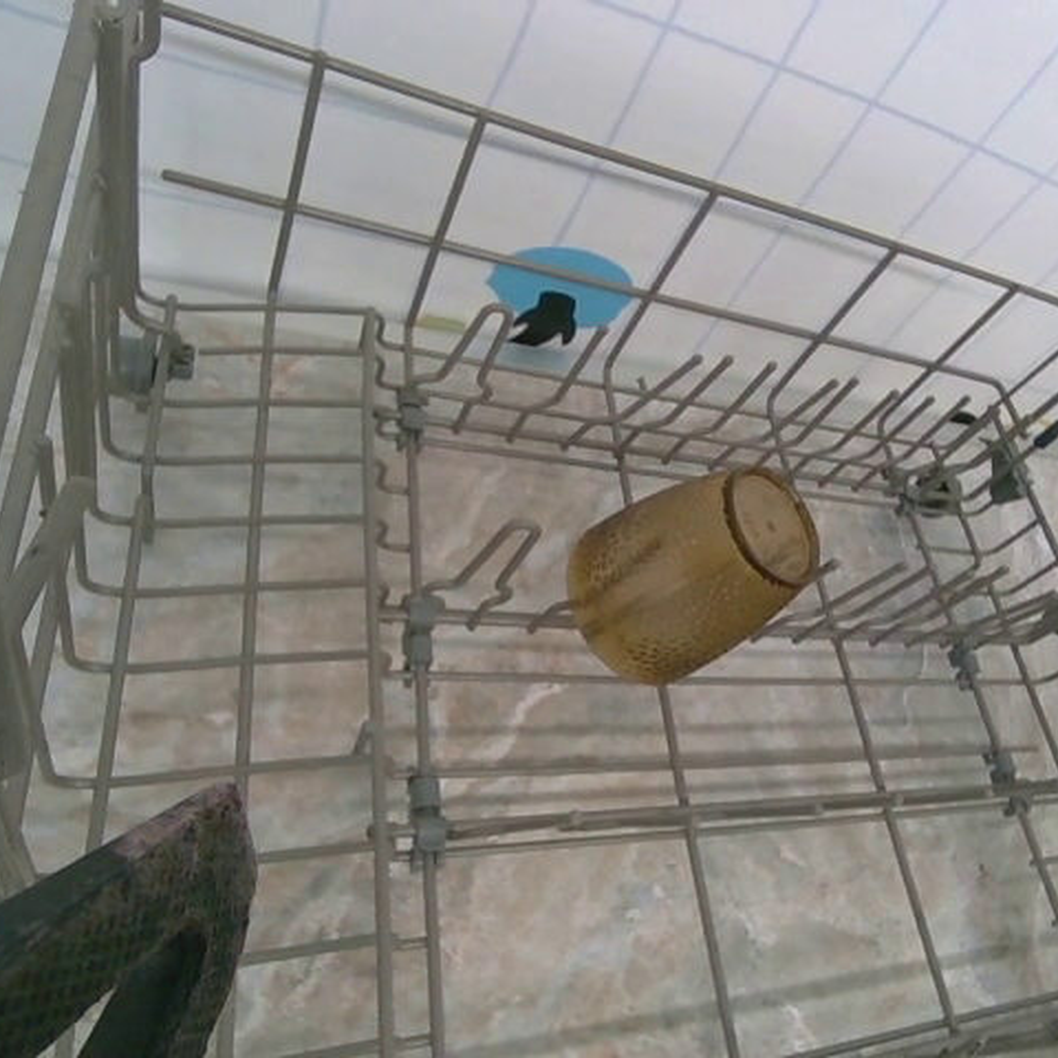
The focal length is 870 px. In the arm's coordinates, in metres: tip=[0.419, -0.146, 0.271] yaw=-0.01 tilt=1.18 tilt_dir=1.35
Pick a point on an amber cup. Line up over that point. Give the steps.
Amber cup: pixel (688, 571)
Spot straight below the gripper: below the picture
Gap right in the picture ≈ 0.080 m
Gap up in the picture ≈ 0.144 m
Picture right, in the arm's axes = (cos(yaw), sin(yaw)) = (cos(-0.01), sin(-0.01)) = (1.000, -0.010)
Picture up, in the arm's axes = (-sin(yaw), cos(yaw)) = (0.010, 1.000)
Move = gap right × picture right + gap up × picture up = 0.080 × (1.000, -0.010) + 0.144 × (0.010, 1.000) = (0.081, 0.143) m
New position = tip + move = (0.419, -0.146) + (0.081, 0.143) = (0.500, -0.003) m
Distance to move = √(0.081² + 0.143²) = 0.164 m
Lined up already (within 0.02 m)? 0.164 ≥ 0.02, so no
